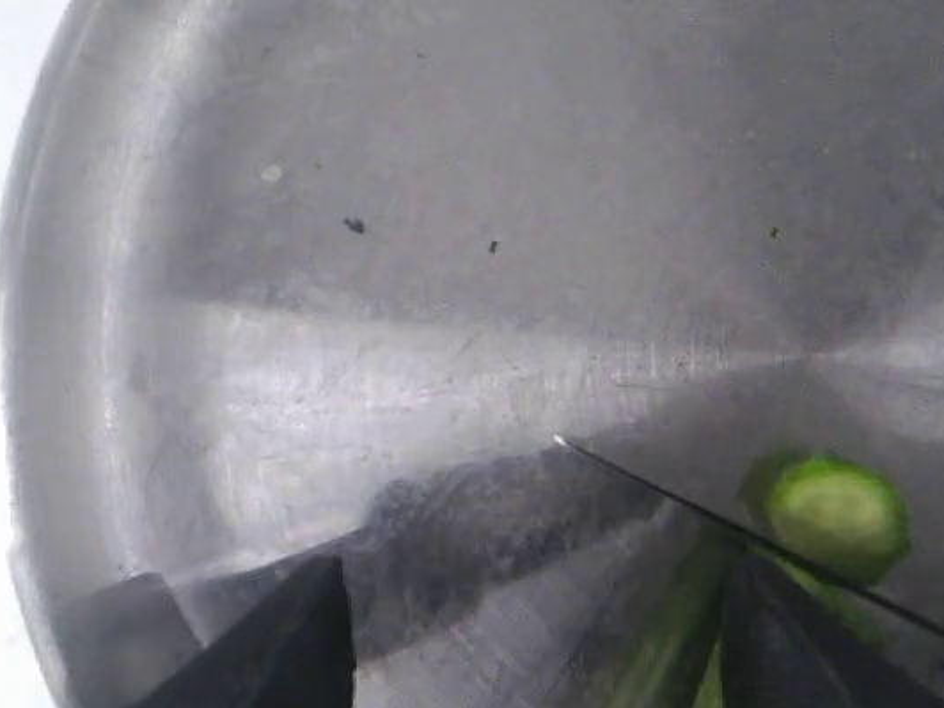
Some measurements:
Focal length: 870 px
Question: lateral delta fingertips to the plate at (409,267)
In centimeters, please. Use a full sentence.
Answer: The sideways correction needed to align the end effector with the plate at (409,267) is 2.1 centimeters left.

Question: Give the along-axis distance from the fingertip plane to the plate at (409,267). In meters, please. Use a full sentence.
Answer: Depth-wise, along the approach, the plate at (409,267) lies in front of the fingers by 0.038 meters.

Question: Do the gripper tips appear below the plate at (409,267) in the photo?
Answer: Yes.

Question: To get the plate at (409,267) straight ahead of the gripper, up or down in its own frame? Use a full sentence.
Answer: To aim directly at the plate at (409,267), the end effector must shift, in its own frame, up.

